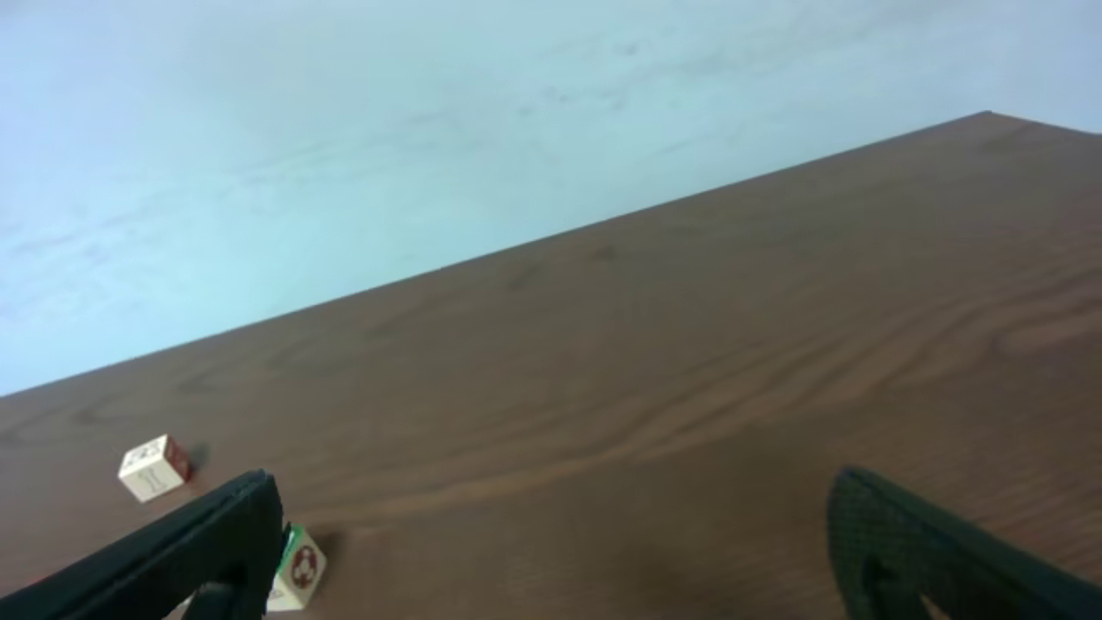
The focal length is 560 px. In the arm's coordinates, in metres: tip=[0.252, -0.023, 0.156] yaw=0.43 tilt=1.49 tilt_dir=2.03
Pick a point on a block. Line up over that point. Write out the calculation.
Block: at (155, 471)
Where the gripper would land: below the image
Gap right in the image ≈ -0.330 m
Gap up in the image ≈ 0.220 m
Image right, in the arm's axes = (cos(yaw), sin(yaw)) = (cos(0.43), sin(0.43)) = (0.909, 0.417)
Image up, in the arm's axes = (-sin(yaw), cos(yaw)) = (-0.417, 0.909)
Move = gap right × image right + gap up × image up = -0.330 × (0.909, 0.417) + 0.220 × (-0.417, 0.909) = (-0.392, 0.062) m
Goal = tip + move = (0.252, -0.023) + (-0.392, 0.062) = (-0.140, 0.039) m
Length of the move = √((-0.392)² + 0.062²) = 0.397 m
Lined up to begin with (within 0.02 m)? 0.397 ≥ 0.02, so no
